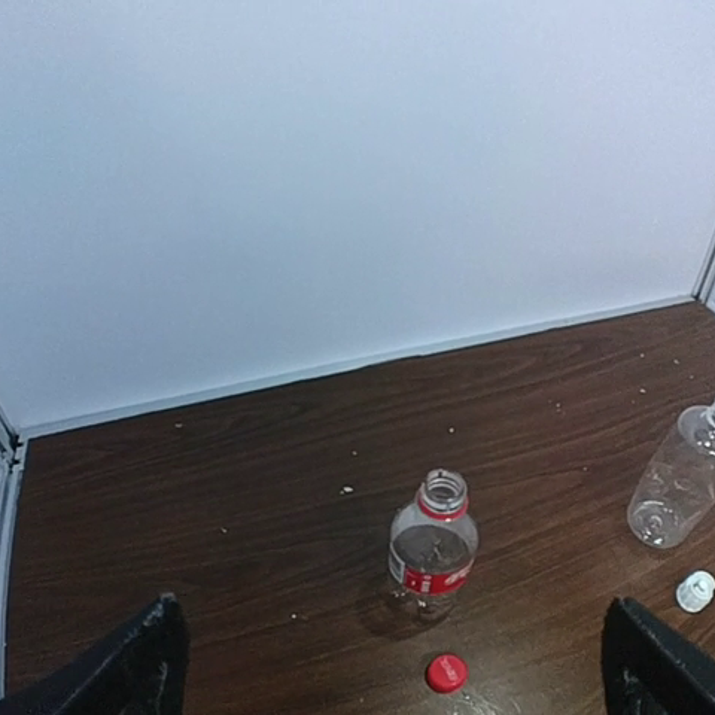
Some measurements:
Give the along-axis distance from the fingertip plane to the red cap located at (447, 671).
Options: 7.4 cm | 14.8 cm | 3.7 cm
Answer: 14.8 cm
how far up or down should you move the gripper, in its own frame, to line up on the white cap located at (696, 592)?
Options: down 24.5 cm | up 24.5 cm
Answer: down 24.5 cm
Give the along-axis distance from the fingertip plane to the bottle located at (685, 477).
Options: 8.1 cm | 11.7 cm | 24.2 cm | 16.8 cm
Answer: 24.2 cm
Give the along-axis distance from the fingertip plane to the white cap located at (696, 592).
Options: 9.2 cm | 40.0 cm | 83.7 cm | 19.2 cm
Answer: 19.2 cm
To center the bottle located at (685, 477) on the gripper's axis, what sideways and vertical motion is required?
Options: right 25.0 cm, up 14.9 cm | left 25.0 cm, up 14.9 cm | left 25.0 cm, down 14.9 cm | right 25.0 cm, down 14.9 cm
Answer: right 25.0 cm, down 14.9 cm
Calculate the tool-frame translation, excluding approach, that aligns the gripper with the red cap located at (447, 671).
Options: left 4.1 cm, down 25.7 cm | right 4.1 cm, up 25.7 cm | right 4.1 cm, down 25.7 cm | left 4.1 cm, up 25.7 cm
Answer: right 4.1 cm, down 25.7 cm
